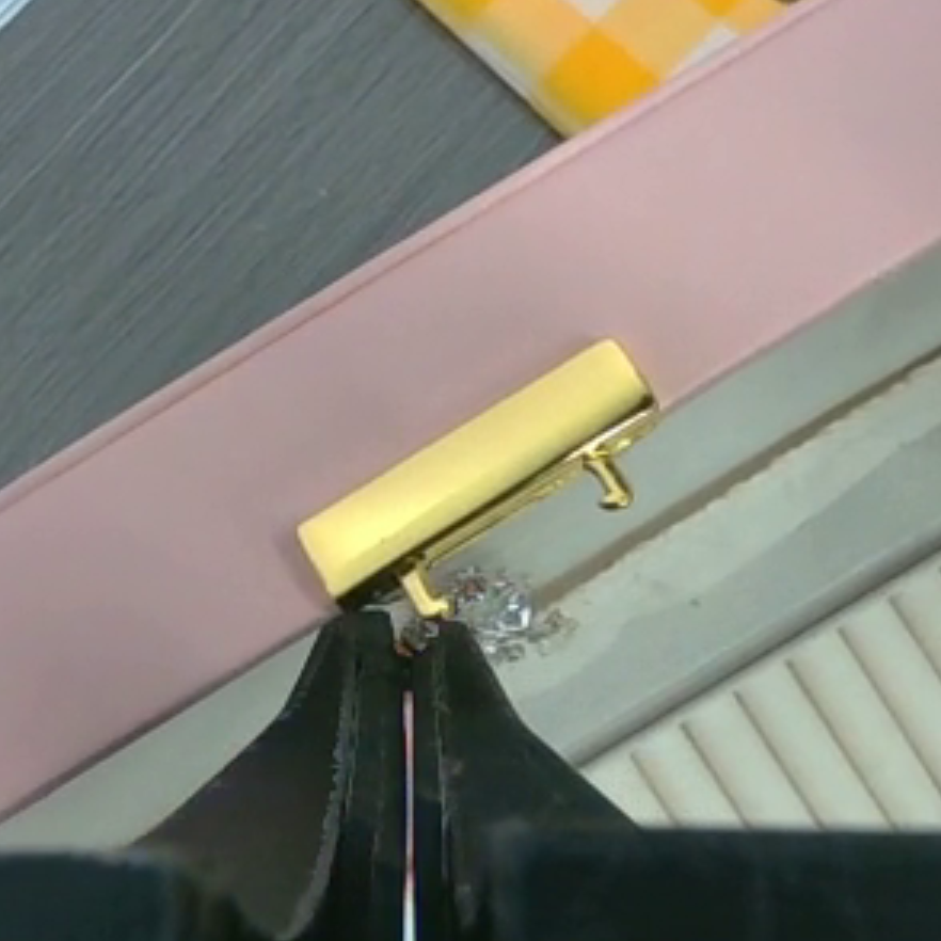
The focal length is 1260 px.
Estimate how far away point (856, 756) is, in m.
0.272
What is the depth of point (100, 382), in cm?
36.7
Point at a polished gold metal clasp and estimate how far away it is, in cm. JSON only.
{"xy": [478, 472], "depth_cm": 10.5}
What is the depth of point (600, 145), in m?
0.115
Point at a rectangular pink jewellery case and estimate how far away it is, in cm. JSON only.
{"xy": [46, 638], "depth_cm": 11.3}
